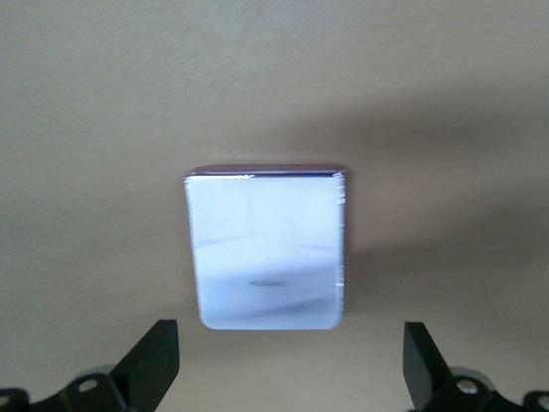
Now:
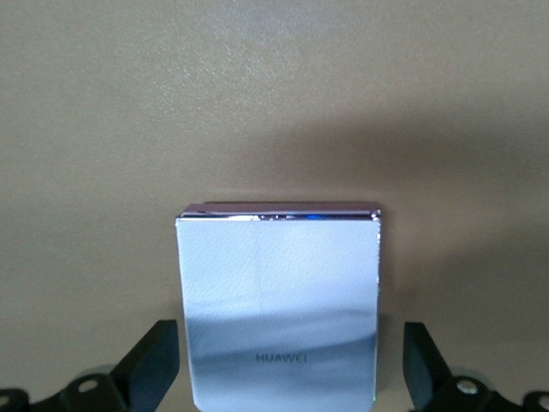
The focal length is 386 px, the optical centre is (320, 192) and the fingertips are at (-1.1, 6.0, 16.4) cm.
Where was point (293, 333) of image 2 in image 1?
[276, 264]
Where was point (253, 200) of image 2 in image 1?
[245, 163]
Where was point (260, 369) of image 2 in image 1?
[253, 293]
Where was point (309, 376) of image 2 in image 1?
[290, 298]
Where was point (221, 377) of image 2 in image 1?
[224, 299]
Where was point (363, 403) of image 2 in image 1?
[331, 319]
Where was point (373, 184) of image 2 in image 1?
[341, 151]
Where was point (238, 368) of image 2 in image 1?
[236, 292]
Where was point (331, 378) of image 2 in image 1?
[307, 300]
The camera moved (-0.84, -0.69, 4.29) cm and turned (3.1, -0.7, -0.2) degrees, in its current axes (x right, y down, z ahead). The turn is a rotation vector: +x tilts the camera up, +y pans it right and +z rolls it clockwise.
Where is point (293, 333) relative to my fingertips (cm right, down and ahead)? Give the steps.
In image 1: (276, 264)
Lens distortion: small
With the camera's turn undone = (276, 264) rotated by (-3.1, 0.7, 0.2) degrees = (280, 286)
Shift in y = 286 - 333 = -47 px
Pixels from centre = 286 - 192 = 94 px
Depth = (focal length * move down - pixels from centre * move ahead) / shift = (386 * (-0.69) - 94 * 4.29) / (-47) = (-266.34 - 403.26) / (-47) = -669.6 / (-47) = 14.2 cm
Right of the camera = (x - centre x) * depth / focal length = (293 - 320) * 14.2 / 386 = -1.0 cm
Down from the camera = (y - centre y) * depth / focal length = (333 - 192) * 14.2 / 386 = 5.2 cm
Offset = (right, down, depth) - fingertips = (-1.0, 5.2, 14.2) - (-1.1, 6.0, 16.4) = (0.1, -0.8, -2.2) cm
Between the fingers? yes
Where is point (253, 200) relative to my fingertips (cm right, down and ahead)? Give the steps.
In image 1: (245, 163)
Lens distortion: small
With the camera's turn undone = (245, 163) rotated by (-3.1, 0.7, 0.2) degrees = (250, 184)
Shift in y = 184 - 200 = -16 px
Pixels from centre = 184 - 192 = -8 px
Depth = (focal length * move down - pixels from centre * move ahead) / shift = (386 * (-0.69) - (-8) * 4.29) / (-16) = (-266.34 - (-34.32)) / (-16) = -232.02 / (-16) = 14.5 cm
Right of the camera = (x - centre x) * depth / focal length = (253 - 320) * 14.5 / 386 = -2.5 cm
Down from the camera = (y - centre y) * depth / focal length = (200 - 192) * 14.5 / 386 = 0.3 cm
Offset = (right, down, depth) - fingertips = (-2.5, 0.3, 14.5) - (-1.1, 6.0, 16.4) = (-1.4, -5.7, -1.9) cm
Between the fingers? no
